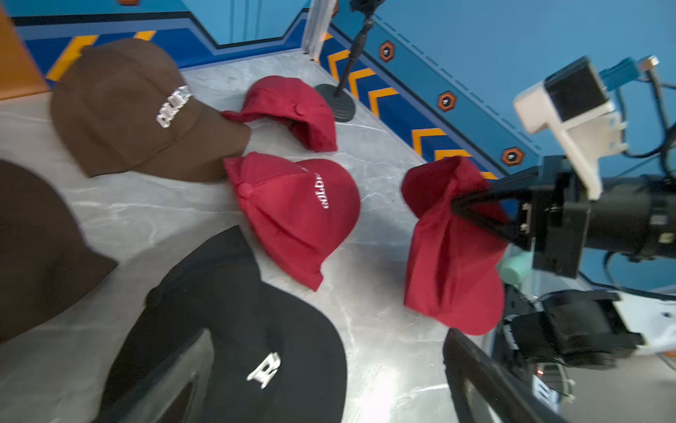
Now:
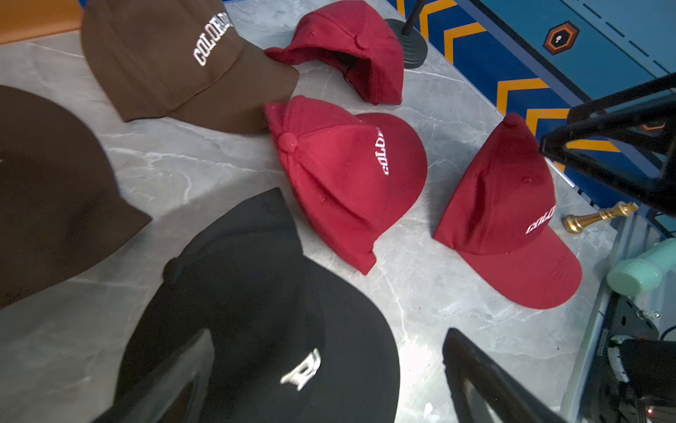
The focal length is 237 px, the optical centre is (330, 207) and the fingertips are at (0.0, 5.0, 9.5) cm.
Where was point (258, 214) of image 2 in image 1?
[223, 247]
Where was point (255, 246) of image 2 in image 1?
[223, 273]
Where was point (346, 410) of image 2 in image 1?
[304, 404]
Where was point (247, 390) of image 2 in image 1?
[220, 385]
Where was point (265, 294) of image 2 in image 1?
[232, 309]
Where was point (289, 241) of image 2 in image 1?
[251, 267]
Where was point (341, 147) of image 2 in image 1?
[288, 190]
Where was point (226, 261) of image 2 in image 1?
[201, 284]
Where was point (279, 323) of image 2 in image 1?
[244, 331]
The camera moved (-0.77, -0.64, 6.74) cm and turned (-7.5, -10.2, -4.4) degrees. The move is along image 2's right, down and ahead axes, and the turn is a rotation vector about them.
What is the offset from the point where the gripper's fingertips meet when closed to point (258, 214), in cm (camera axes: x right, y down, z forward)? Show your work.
Same point in image 1: (223, 247)
Lens distortion: small
With the camera's turn undone = (223, 247) rotated by (7.5, 10.2, 4.4) degrees = (270, 208)
Shift in x = 270 - 258 = 12 px
Pixels from centre = 270 - 330 = -60 px
Depth = (focal length × move right - pixels from centre × move ahead) / shift = (237 × (-0.77) - (-60) × 6.74) / 12 = (-182.49 - (-404.4)) / 12 = 221.91 / 12 = 18.5 cm
Right of the camera = (x - centre x) × depth / focal length = (258 - 330) × 18.5 / 237 = -5.6 cm
Down from the camera = (y - centre y) × depth / focal length = (214 - 207) × 18.5 / 237 = 0.5 cm
From the fingertips = (right, down, depth) - fingertips = (-5.6, 0.5, 18.5) - (0.0, 5.0, 9.5) = (-5.6, -4.5, 9.0) cm
Between the fingers? no
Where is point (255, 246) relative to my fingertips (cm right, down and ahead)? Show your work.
Same point in image 1: (223, 273)
Lens distortion: small, but non-square pixels can throw off triangulation
Estimated depth ≈ 16.8 cm
Right of the camera ≈ -5.3 cm
Down from the camera ≈ 2.6 cm
From the fingertips = (right, down, depth) - fingertips = (-5.3, 2.6, 16.8) - (0.0, 5.0, 9.5) = (-5.3, -2.4, 7.3) cm
Between the fingers? no
